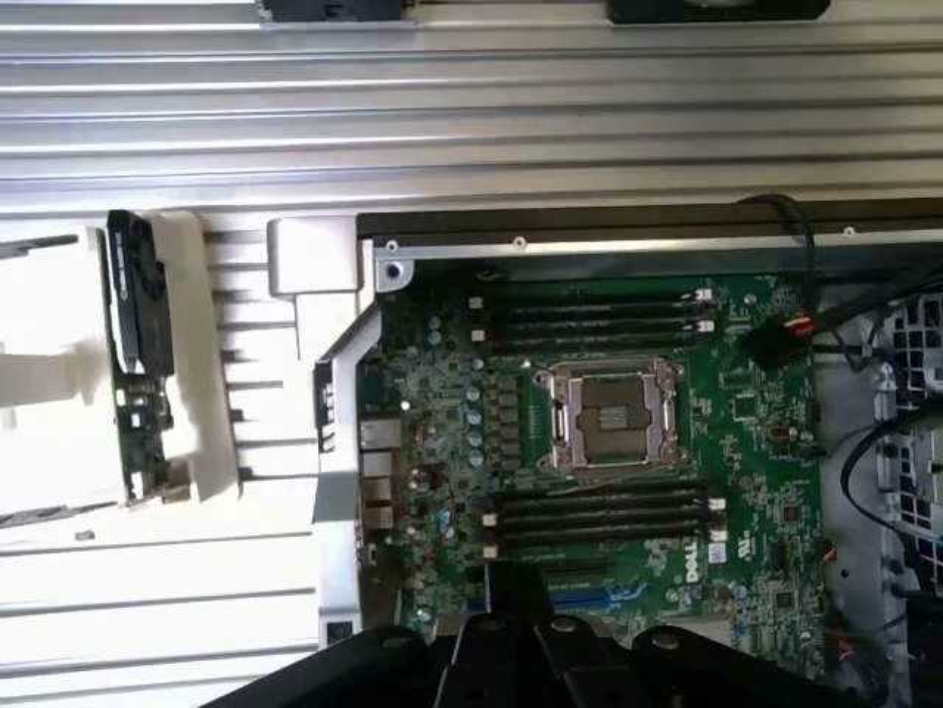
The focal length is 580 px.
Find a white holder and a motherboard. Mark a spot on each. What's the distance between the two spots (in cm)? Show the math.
White holder: at (208, 444), depth ≈ 37.4 cm
Motherboard: at (752, 444), depth ≈ 39.1 cm
Gap in the image plane ≈ 36.1 cm
Depth gap = 39.1 − 37.4 = 1.7 cm
Straight-line distance = √(gap in the image plane² + depth gap²) = √(36.1² + 1.7²) = 36.1 cm
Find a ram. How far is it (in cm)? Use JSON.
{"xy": [142, 415], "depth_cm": 31.8}
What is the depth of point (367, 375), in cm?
36.9
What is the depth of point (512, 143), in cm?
40.2
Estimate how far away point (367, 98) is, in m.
0.395
